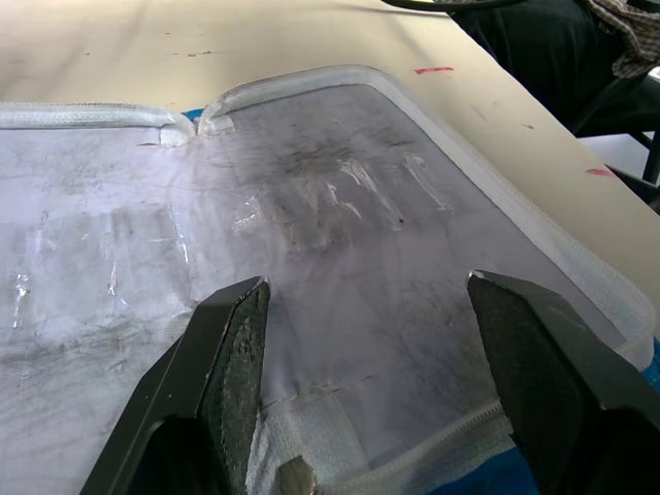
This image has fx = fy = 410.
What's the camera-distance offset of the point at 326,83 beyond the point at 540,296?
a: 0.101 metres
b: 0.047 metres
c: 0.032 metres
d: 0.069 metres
a
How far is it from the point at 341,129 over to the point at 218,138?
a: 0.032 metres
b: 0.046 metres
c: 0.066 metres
b
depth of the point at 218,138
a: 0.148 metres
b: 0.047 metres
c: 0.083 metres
a
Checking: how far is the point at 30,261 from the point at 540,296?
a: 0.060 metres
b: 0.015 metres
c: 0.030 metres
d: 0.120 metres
d
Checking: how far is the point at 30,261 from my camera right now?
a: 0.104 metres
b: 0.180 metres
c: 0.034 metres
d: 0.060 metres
a
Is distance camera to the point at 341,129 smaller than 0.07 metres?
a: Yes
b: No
b
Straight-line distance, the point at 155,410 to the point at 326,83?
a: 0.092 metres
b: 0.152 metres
b
